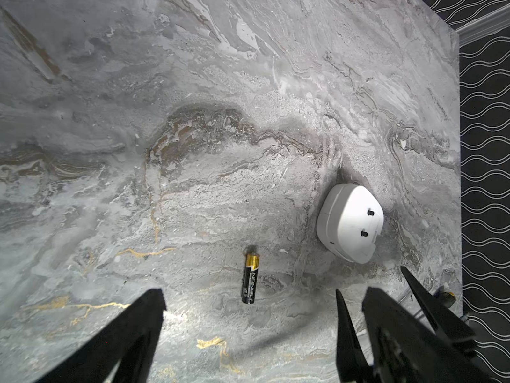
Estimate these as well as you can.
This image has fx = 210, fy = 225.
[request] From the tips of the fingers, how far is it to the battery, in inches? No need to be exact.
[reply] 6 inches
